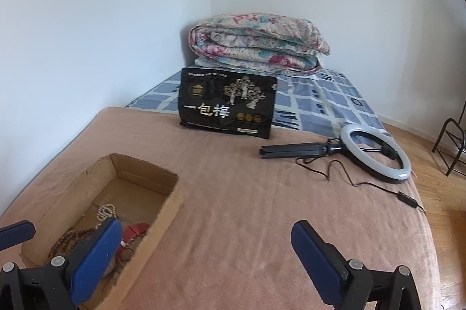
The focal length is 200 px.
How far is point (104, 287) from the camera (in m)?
0.220
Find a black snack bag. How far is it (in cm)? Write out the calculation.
Location: (228, 103)
Opposite edges: (178, 94), (274, 108)
Span in the image = √((274 - 178)² + (108 - 94)²) = 97 px
True span ≈ 23.4 cm
Distance from the camera = focal length × true span / span in the image = 200 × 23.4 / 97 = 48.2 cm
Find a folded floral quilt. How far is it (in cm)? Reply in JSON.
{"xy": [258, 41], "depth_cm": 90.2}
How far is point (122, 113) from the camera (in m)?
0.601
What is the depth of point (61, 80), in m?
0.438
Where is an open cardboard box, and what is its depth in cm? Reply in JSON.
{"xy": [167, 204], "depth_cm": 27.3}
